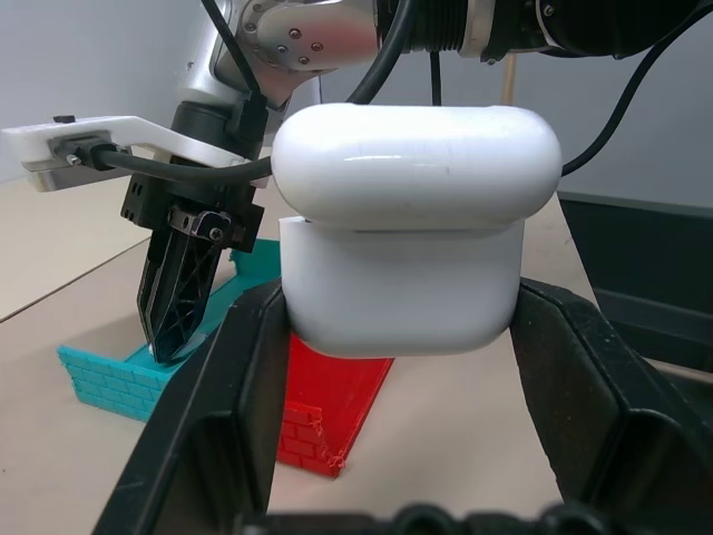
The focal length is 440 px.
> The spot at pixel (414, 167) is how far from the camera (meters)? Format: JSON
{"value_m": 0.069}
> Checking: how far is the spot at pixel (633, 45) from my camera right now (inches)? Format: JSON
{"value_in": 7.8}
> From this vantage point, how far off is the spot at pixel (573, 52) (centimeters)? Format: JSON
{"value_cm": 21.3}
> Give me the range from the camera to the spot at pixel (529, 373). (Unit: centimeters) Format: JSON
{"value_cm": 8.4}
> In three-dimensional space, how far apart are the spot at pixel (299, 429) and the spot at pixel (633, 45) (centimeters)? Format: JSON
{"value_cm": 22.4}
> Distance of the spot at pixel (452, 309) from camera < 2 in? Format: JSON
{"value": false}
